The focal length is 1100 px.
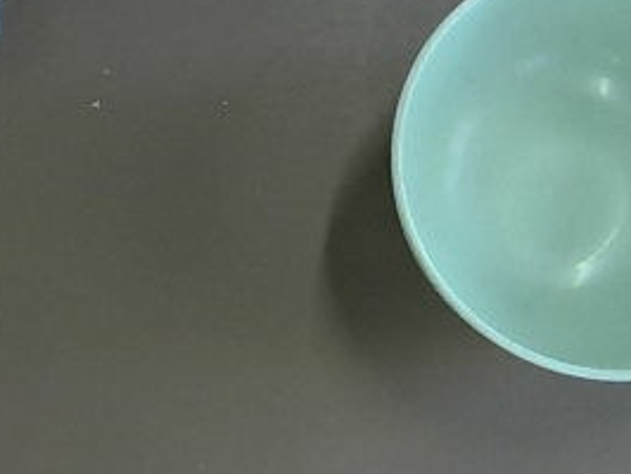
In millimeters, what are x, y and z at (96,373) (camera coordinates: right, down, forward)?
(-77, 48, 379)

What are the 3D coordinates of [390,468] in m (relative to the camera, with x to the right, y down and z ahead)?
(0.026, 0.081, 0.387)

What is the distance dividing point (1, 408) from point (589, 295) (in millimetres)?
207

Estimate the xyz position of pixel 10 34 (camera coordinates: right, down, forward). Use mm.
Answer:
(-111, -74, 391)

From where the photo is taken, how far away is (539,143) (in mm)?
395

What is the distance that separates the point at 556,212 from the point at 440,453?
9.4cm

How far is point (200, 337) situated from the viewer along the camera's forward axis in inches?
15.14

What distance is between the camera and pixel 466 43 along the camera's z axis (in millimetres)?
360

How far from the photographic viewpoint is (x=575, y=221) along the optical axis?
395 mm

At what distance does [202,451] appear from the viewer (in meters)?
0.38

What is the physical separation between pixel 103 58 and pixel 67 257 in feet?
0.24

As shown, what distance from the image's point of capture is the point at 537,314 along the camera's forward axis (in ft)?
1.24

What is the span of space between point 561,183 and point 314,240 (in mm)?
88

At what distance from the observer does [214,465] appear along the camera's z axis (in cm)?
38.0

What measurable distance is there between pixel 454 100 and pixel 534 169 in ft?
0.14

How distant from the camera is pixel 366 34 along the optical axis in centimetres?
40.6

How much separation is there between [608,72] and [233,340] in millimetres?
158

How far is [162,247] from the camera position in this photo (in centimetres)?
38.7
